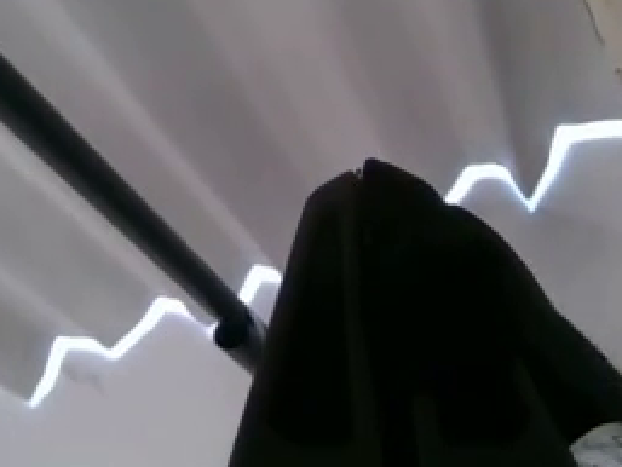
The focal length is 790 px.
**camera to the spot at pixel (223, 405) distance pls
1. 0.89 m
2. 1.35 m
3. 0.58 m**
2.

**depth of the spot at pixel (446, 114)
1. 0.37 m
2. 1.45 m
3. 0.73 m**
2.

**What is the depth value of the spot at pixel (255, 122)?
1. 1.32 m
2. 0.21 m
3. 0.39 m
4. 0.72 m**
1.

